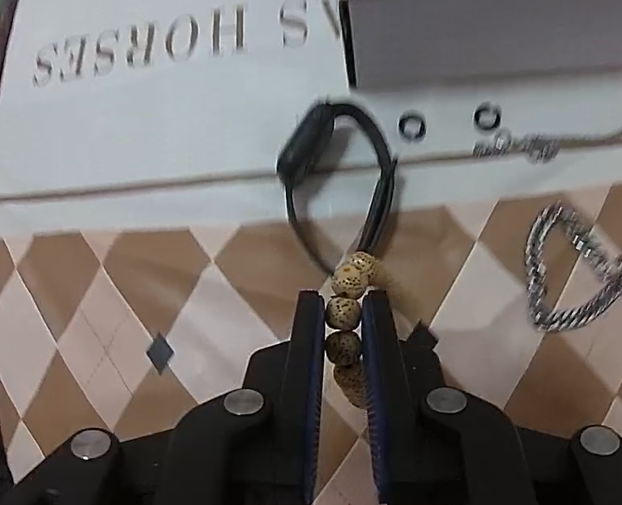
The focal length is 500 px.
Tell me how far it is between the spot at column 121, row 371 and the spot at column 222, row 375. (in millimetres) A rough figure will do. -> 52 mm.
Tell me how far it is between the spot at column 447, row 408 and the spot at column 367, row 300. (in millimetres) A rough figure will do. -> 43 mm.
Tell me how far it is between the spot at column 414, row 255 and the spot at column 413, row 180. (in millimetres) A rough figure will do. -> 35 mm.
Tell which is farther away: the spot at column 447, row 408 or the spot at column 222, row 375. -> The spot at column 222, row 375.
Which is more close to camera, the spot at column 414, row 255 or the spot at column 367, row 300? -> The spot at column 367, row 300.
